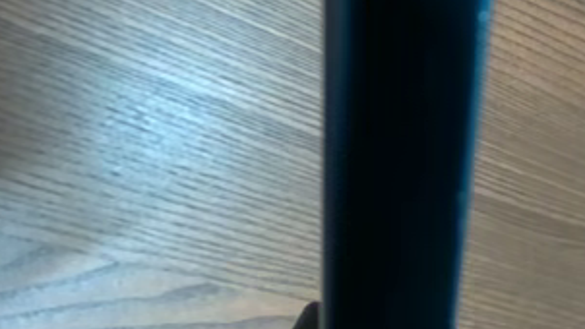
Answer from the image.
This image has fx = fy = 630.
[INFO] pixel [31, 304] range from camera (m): 0.302
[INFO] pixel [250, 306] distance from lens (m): 0.349
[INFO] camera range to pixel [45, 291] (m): 0.304
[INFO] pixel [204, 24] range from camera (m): 0.317
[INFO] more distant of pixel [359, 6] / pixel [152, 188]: pixel [152, 188]
